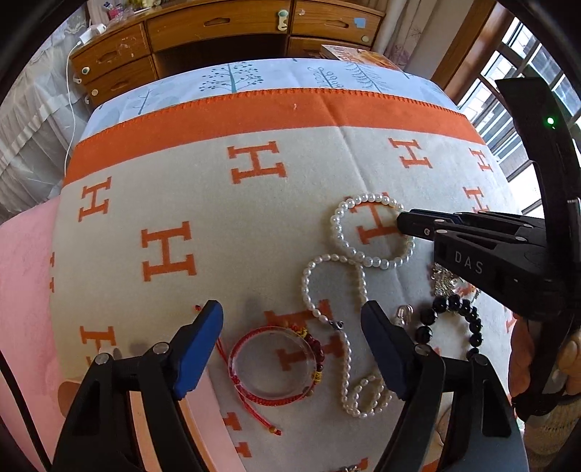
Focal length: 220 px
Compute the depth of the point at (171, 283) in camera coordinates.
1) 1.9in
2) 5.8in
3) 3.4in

2

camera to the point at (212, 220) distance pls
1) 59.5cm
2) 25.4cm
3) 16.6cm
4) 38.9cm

3

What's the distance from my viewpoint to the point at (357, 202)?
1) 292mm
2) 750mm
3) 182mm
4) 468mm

3

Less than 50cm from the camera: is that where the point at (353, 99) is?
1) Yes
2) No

1

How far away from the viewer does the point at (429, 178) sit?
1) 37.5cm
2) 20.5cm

2

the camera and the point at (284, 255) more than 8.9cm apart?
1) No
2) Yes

2

